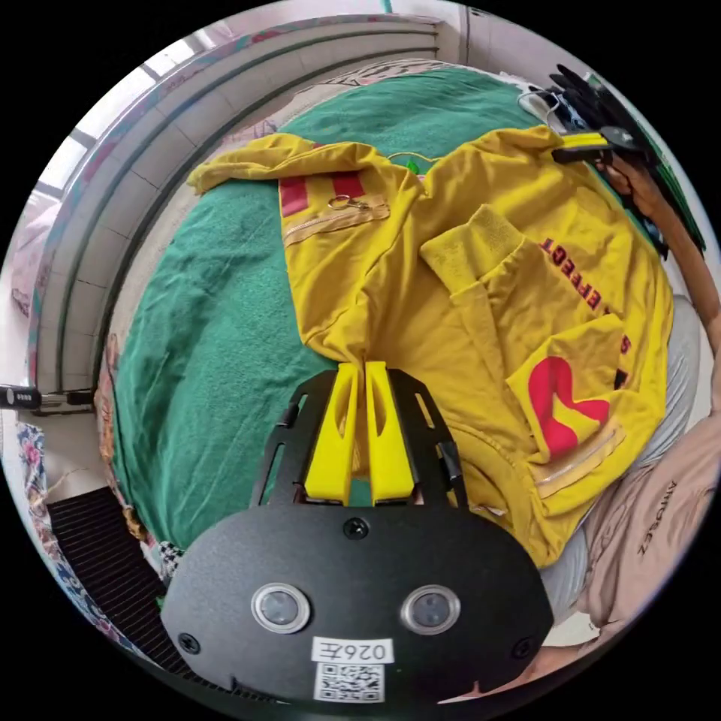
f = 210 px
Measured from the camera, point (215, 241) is 10in away.
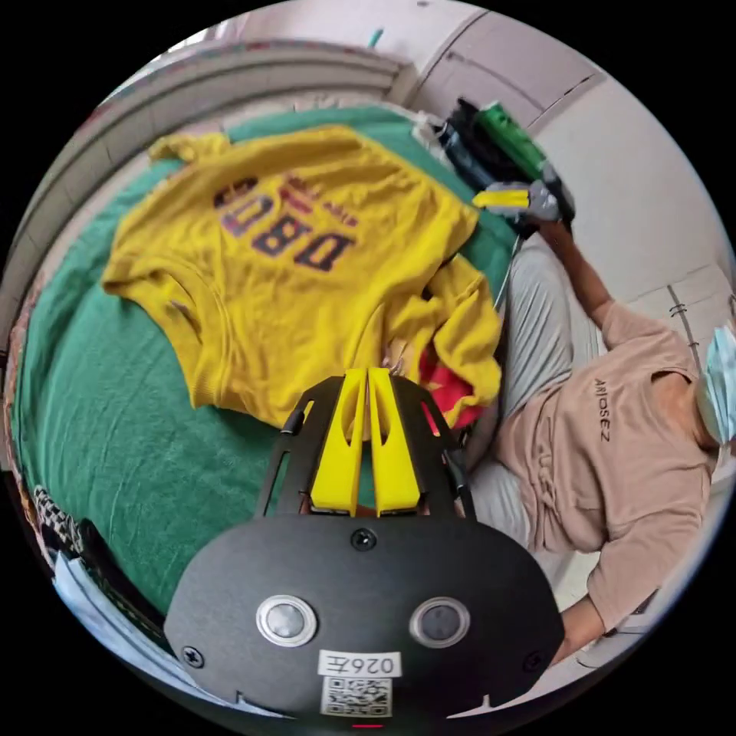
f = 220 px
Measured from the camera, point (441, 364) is 13in away.
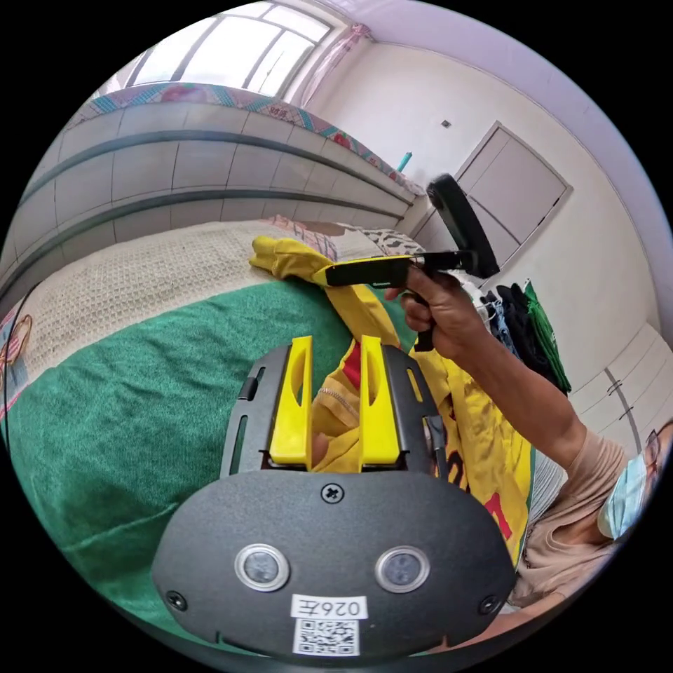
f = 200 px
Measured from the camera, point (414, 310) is 8in away.
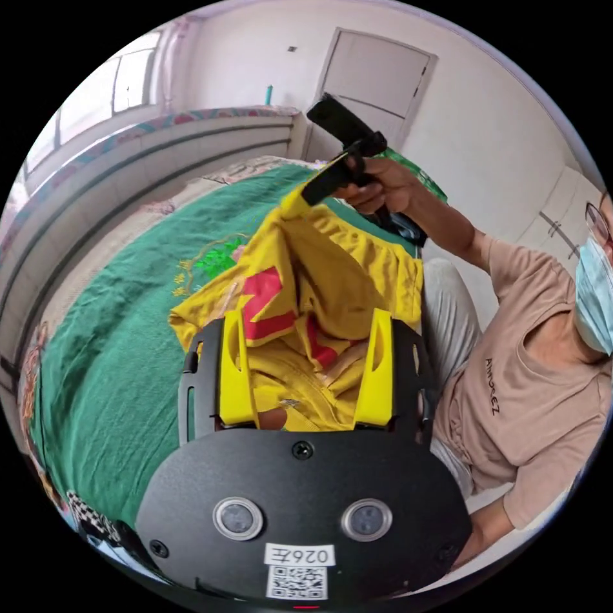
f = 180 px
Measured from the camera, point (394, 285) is 21in away.
